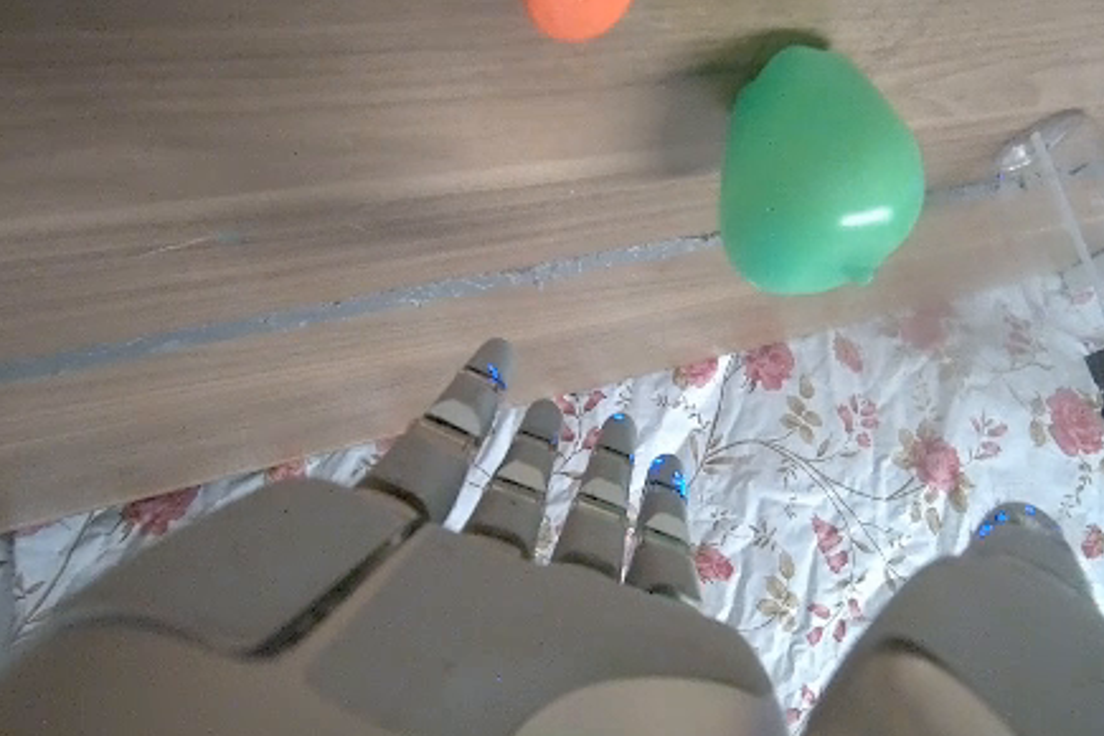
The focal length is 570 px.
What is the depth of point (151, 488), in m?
0.42
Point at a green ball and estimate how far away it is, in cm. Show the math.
Location: (821, 166)
Endpoints: (731, 103), (887, 259)
Apparent size = sqrt((887 - 731)**2 + (259 - 103)**2) = 221 px
Actual size ~ 7.5 cm
Distance = focal length * actual size / apparent size = 570 * 7.5 / 221 = 19.3 cm
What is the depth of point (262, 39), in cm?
13.8
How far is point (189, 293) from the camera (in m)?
0.22
